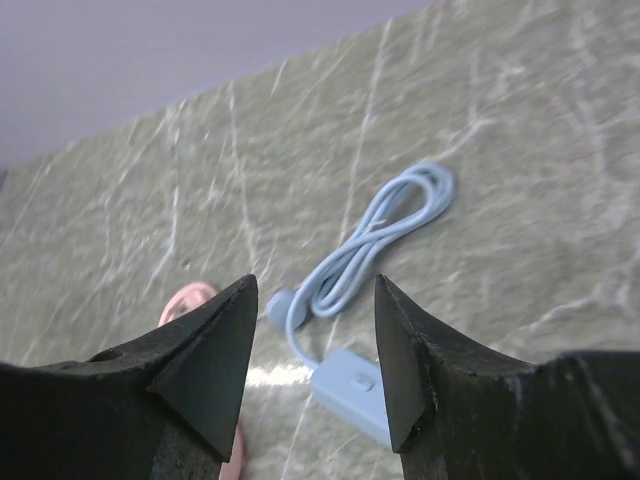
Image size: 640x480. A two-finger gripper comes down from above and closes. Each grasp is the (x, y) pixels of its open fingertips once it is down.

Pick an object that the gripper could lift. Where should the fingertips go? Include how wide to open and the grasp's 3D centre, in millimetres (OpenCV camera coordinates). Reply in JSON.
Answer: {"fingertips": [[344, 242], [385, 270]], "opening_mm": 53, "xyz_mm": [35, 17, 375]}

